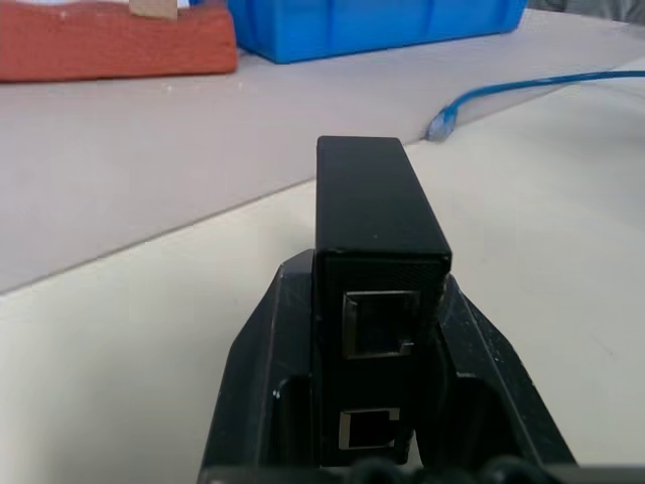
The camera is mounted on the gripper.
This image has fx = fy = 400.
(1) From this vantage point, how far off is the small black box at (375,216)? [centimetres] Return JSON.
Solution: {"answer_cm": 6.7}
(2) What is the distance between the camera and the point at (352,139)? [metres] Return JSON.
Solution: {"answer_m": 0.091}
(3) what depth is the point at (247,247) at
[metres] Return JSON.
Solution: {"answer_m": 0.141}
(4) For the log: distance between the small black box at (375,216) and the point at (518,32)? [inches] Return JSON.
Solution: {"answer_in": 21.6}
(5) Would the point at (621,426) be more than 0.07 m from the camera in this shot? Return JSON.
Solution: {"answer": true}
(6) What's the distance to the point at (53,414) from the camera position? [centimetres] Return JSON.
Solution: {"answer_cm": 9.0}
